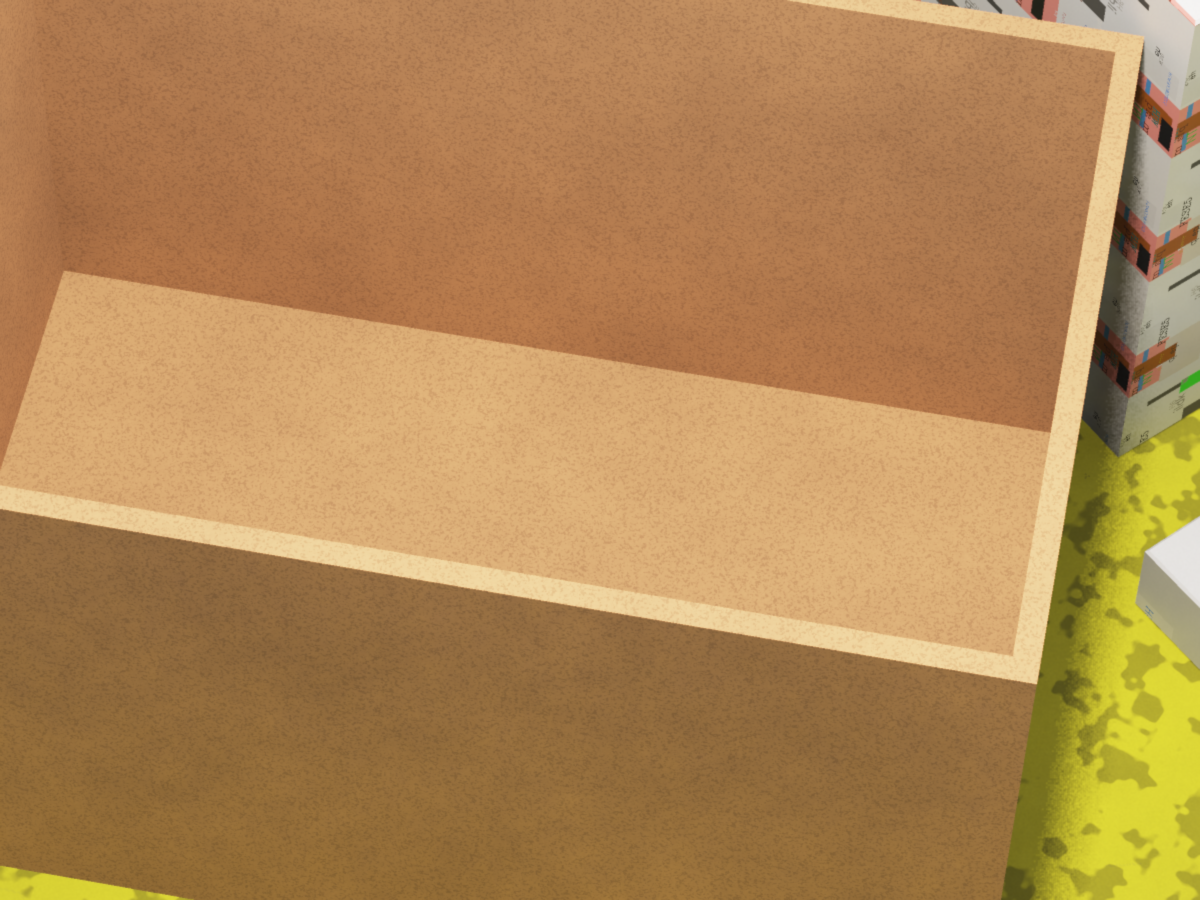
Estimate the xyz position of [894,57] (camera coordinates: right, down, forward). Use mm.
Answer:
(76, -101, 1294)

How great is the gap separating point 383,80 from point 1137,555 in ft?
0.816

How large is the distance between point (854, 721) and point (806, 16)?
0.200 meters

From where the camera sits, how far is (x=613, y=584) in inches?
54.32

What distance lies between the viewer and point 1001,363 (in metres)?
1.391

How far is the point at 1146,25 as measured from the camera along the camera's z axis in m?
1.278

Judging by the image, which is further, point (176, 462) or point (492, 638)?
point (176, 462)

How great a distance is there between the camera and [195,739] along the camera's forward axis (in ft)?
4.123

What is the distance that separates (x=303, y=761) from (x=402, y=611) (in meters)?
0.080

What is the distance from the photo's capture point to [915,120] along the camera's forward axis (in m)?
1.313

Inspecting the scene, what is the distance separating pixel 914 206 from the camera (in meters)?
1.342

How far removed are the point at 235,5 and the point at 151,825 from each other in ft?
0.715

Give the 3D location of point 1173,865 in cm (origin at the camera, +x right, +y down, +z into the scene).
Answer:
(15.3, 11.1, 133.5)

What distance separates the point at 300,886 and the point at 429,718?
0.099 m

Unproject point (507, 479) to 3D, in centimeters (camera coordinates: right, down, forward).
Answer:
(-2.6, 0.8, 139.9)

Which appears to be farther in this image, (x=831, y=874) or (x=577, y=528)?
(x=577, y=528)

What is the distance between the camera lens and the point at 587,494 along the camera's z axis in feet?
4.583

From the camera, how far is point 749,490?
1.399m

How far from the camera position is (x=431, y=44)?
1325 mm

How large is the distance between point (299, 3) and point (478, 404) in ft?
0.482
